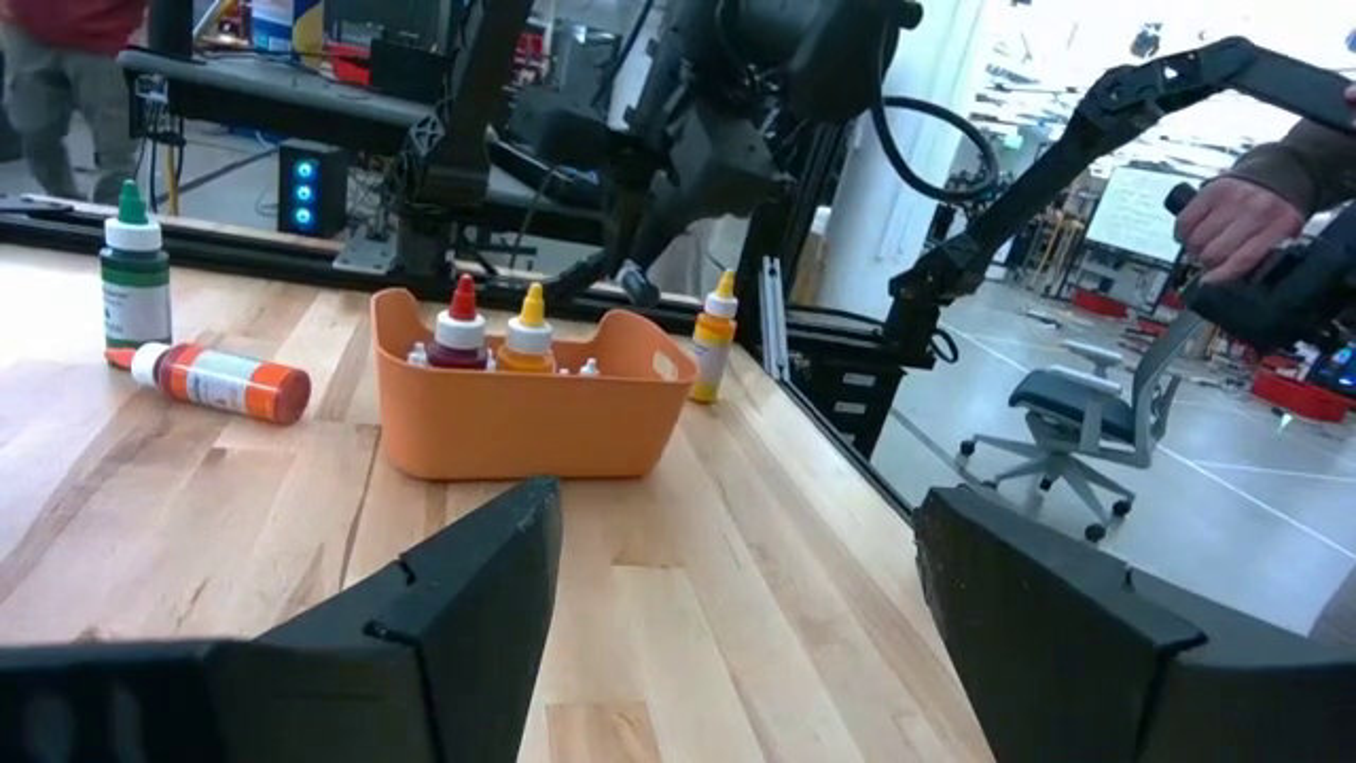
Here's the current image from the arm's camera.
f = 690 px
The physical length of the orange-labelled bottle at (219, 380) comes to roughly fourteen centimetres.
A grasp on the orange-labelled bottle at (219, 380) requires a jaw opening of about three centimetres.
